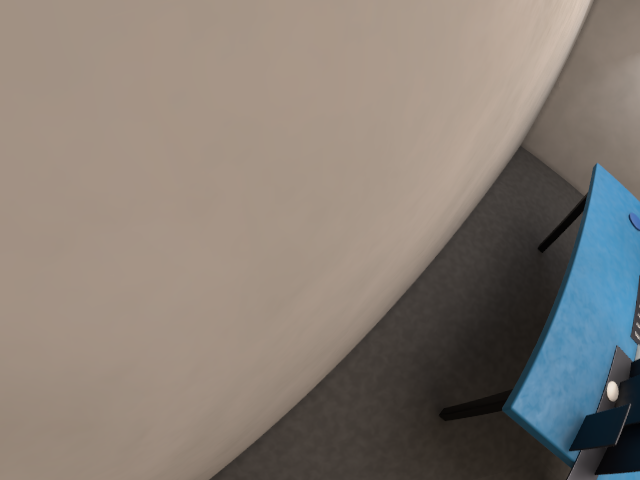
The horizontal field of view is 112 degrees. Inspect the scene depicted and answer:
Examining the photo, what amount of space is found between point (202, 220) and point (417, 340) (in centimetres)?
155.4

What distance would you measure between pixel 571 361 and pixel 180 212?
1102 millimetres

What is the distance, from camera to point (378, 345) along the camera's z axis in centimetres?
148.1

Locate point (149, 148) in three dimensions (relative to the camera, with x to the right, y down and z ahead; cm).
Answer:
(-5.2, -2.8, 8.8)

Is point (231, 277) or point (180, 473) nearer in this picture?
point (231, 277)

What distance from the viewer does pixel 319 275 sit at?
304mm

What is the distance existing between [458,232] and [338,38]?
196.8 centimetres

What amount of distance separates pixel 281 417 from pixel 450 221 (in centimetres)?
104.4

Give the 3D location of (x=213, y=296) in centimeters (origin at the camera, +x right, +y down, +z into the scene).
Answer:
(-6.1, 3.2, 17.7)

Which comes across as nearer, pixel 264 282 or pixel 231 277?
pixel 231 277

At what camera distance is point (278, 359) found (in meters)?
0.414

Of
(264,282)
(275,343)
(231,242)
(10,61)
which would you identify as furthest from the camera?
(275,343)

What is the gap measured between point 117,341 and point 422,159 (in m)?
0.306

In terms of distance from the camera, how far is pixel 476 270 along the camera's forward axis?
1.748 meters

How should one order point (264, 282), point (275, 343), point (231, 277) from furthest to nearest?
point (275, 343) → point (264, 282) → point (231, 277)

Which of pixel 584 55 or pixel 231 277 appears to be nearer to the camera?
pixel 231 277

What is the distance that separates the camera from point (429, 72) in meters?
0.198

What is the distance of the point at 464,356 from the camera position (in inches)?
57.57

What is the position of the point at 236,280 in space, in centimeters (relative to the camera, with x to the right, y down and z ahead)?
(-4.9, 2.4, 18.6)

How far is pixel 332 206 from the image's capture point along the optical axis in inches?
8.78

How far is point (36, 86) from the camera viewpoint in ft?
0.160

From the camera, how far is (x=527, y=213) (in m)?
2.044

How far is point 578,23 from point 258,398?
2.029 meters
